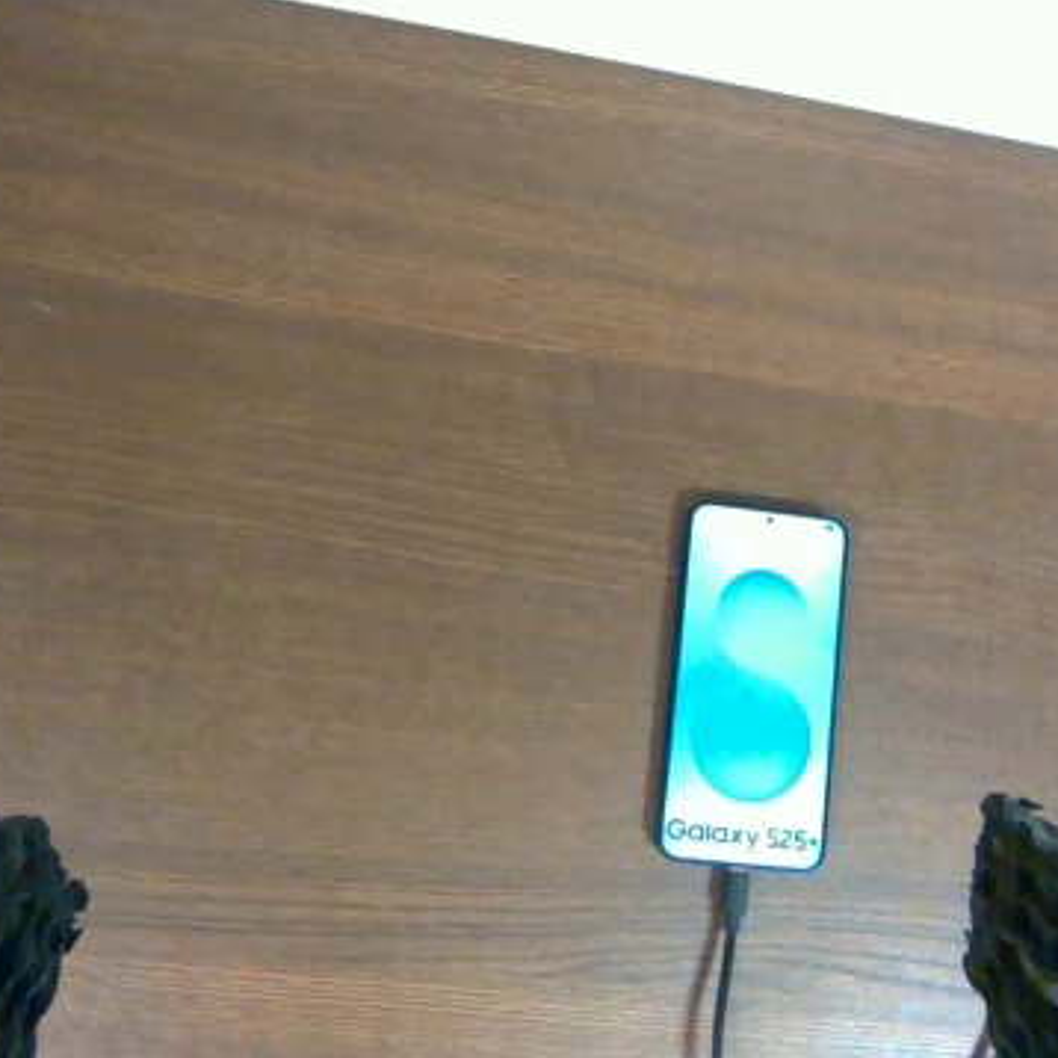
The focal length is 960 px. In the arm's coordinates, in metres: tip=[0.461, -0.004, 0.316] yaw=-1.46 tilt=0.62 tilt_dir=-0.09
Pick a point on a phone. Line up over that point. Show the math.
Phone: pixel (763, 565)
Where the gripper would land: (416, 714)
Offset right in the picture ≈ 0.154 m
Offset up in the picture ≈ 0.066 m
Picture right, in the arm's axes = (cos(yaw), sin(yaw)) = (cos(-1.46), sin(-1.46)) = (0.111, -0.994)
Picture up, in the arm's axes = (-sin(yaw), cos(yaw)) = (0.994, 0.111)
Move = offset right · picture right + offset up · picture up = 0.154 · (0.111, -0.994) + 0.066 · (0.994, 0.111) = (0.083, -0.146) m
Target = tip + move = (0.461, -0.004) + (0.083, -0.146) = (0.544, -0.150) m
Distance to move = √(0.083² + (-0.146)²) = 0.168 m
Lined up already (within 0.02 m)? 0.168 ≥ 0.02, so no
